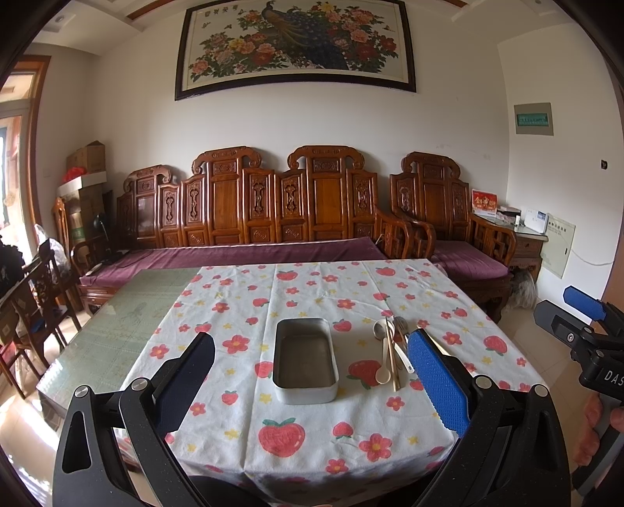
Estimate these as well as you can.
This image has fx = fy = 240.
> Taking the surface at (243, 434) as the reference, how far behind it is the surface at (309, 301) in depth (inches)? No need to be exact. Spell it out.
sixteen inches
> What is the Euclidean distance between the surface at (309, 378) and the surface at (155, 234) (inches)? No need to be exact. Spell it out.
sixty-eight inches
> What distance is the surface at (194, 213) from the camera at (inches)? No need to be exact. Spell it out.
sixty-two inches
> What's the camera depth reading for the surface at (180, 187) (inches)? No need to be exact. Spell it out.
sixty-one inches
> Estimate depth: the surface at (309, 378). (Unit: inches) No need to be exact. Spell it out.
eighteen inches
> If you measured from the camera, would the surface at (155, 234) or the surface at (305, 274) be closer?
the surface at (305, 274)
